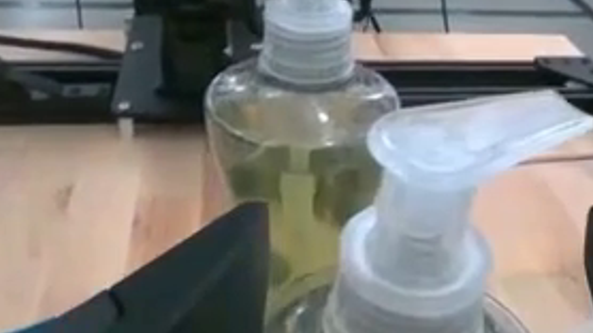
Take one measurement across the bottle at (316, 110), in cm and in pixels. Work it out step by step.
Physical span ~ 6.2 cm
Edges: (207, 134), (395, 93)
Span in pixels = sqrt((395 - 207)**2 + (134 - 93)**2) = 192 px
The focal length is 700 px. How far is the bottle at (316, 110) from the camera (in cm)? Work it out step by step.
Distance = focal length * physical span / span in pixels = 700 * 6.2 / 192 = 22.6 cm
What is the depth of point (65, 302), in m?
0.40
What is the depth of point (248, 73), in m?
0.22
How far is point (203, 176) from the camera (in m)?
0.51
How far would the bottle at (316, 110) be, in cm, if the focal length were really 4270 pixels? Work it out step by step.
Distance = focal length * physical span / span in pixels = 4270 * 6.2 / 192 = 137.9 cm
